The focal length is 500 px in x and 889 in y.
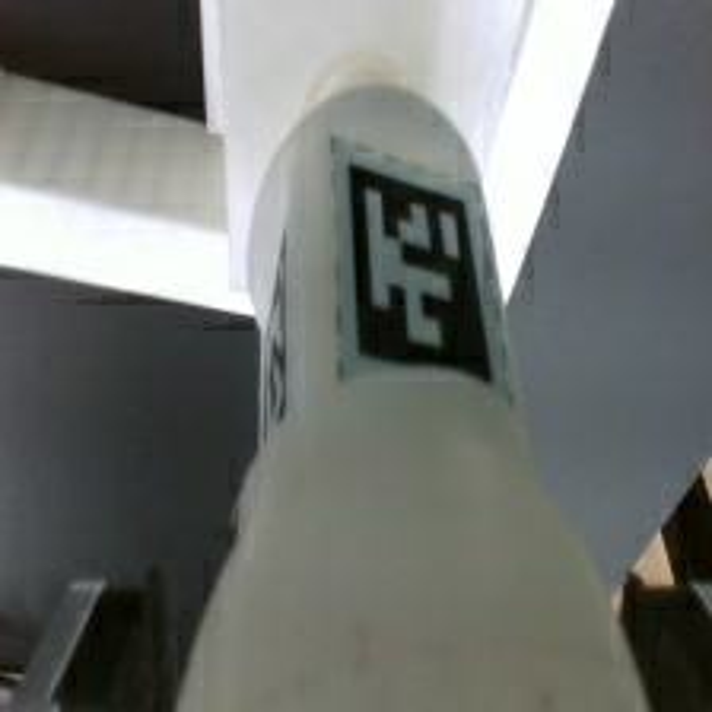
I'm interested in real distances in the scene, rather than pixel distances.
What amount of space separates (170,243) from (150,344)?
72 mm

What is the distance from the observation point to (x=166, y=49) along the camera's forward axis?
0.163m

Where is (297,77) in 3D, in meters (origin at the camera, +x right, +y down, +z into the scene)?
(-0.013, -0.030, 0.099)

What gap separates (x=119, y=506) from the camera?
0.911ft

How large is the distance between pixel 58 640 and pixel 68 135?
4.40 inches

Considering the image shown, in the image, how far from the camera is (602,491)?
0.949ft

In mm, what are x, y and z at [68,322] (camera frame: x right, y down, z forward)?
(-125, -7, 215)

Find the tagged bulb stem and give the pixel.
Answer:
[383,414]

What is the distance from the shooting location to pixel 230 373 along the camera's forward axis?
0.765ft

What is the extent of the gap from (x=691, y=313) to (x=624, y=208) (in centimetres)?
5.7

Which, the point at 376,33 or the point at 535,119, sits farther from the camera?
the point at 535,119

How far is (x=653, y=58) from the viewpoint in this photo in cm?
17.2

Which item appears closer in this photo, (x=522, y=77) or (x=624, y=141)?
(x=522, y=77)

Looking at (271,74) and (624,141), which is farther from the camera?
(624,141)

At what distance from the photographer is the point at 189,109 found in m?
0.173

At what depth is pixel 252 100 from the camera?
100 millimetres

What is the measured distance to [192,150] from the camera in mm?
171

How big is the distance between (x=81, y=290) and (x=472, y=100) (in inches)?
6.87
